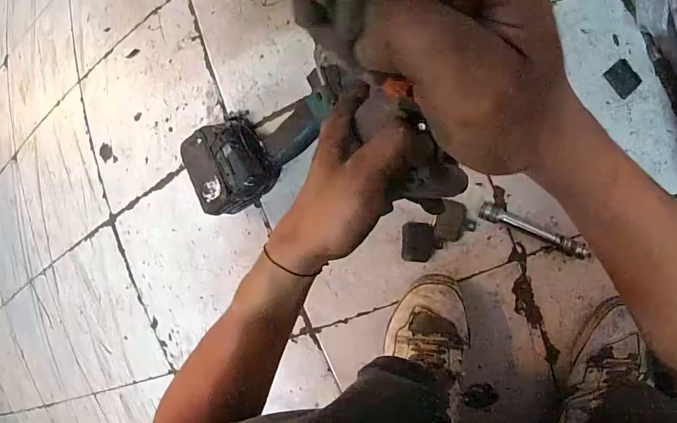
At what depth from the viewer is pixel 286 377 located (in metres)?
0.59

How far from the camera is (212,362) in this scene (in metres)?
0.28

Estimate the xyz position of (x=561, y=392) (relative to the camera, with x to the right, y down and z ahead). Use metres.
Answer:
(0.305, 0.243, 0.465)

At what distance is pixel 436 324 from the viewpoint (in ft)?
1.52

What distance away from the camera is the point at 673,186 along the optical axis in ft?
1.36

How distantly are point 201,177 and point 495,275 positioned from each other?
0.40 metres

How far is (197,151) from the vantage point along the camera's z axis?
0.51 m

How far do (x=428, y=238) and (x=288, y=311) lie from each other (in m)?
0.27

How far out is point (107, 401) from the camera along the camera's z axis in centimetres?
72.4

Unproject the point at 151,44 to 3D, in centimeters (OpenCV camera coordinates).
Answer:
(-32.4, -29.3, 61.8)

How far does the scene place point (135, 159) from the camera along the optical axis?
640 millimetres

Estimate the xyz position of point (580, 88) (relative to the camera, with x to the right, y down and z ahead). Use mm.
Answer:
(302, -164, 442)

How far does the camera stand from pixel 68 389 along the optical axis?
0.77 m

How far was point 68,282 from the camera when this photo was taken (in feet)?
2.37
